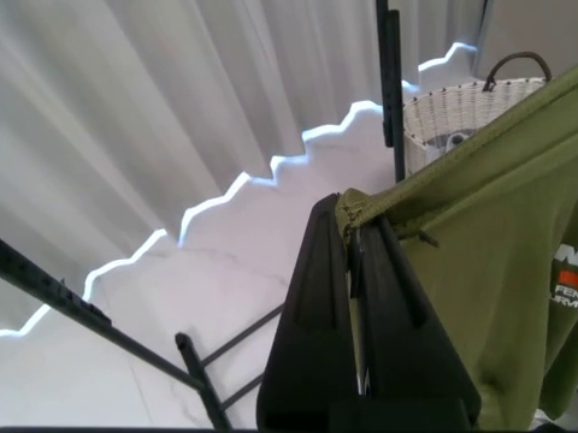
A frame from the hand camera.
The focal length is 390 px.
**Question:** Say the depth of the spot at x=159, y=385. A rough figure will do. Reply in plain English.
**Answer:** It's 115 centimetres away.

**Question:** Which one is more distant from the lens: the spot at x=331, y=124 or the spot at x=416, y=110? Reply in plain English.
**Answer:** The spot at x=331, y=124 is further away.

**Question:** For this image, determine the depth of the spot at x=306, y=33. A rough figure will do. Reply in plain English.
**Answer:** Estimated at 133 centimetres.

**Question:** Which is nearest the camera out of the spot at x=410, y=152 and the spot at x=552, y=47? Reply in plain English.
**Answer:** Closer: the spot at x=410, y=152

